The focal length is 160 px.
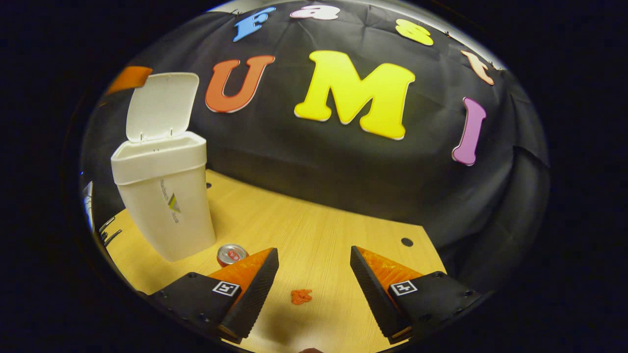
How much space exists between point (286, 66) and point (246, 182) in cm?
56.0

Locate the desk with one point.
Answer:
(314,235)

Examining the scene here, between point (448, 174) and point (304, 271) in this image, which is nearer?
point (304, 271)

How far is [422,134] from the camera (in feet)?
1.546

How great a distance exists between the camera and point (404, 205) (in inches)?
23.67

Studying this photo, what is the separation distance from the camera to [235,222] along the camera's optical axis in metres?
0.411

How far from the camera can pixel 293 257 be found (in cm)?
35.6

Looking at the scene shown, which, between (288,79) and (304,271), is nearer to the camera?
(304,271)

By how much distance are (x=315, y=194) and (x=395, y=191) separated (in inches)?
12.80

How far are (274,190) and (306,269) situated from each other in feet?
1.333

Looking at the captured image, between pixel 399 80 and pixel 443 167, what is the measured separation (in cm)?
43.2

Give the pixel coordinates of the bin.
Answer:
[165,206]

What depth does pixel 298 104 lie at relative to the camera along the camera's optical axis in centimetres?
49.7

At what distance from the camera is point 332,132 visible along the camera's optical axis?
0.526 meters

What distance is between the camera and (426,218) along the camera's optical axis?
24.06 inches

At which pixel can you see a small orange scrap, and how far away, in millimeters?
[301, 295], 255 millimeters

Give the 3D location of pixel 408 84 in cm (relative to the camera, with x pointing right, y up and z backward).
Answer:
(33.6, 39.7, -39.6)

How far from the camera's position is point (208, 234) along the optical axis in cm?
29.1

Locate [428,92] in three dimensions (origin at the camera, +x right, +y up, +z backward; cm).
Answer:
(42.4, 37.7, -39.3)
